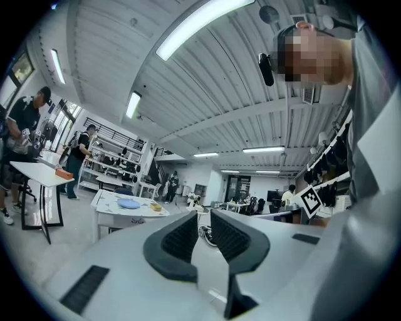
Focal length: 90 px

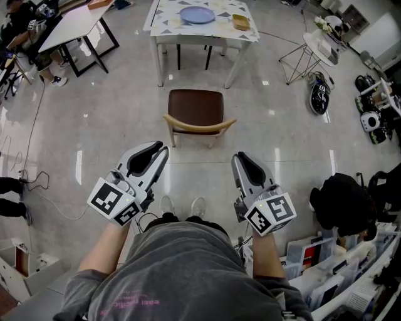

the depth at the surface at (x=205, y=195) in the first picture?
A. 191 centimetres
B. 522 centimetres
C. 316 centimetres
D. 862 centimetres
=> B
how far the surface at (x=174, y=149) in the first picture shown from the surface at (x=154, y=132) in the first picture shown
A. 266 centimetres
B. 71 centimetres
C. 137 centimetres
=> C
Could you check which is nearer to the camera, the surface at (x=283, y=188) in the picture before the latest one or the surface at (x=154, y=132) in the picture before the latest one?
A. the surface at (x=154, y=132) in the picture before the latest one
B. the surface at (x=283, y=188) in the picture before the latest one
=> A
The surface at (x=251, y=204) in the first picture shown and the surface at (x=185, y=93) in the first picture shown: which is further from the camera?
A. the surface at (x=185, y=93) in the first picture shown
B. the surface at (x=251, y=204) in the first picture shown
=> B
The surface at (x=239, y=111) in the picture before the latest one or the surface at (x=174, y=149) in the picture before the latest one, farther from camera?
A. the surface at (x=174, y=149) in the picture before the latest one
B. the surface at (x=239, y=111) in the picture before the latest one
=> A
